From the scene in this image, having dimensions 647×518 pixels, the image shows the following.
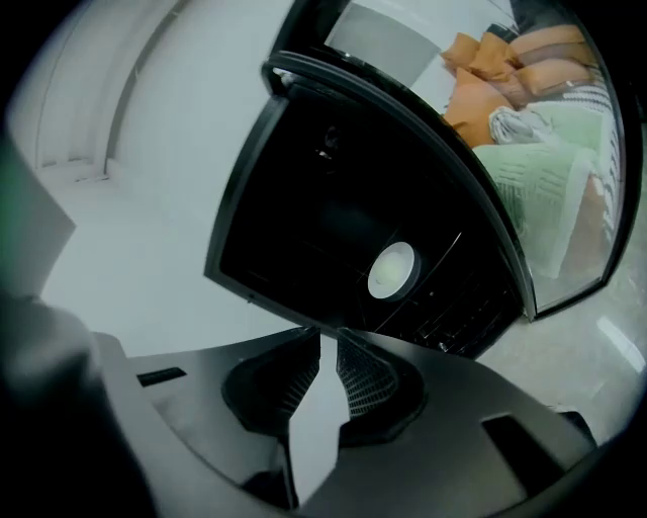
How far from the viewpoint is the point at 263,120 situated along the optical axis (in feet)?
0.47

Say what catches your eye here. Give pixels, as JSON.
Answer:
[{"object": "plate", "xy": [391, 270]}, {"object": "open door", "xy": [551, 203]}]

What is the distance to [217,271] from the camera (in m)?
0.23

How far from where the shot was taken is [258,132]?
150 mm

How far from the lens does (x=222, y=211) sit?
191mm
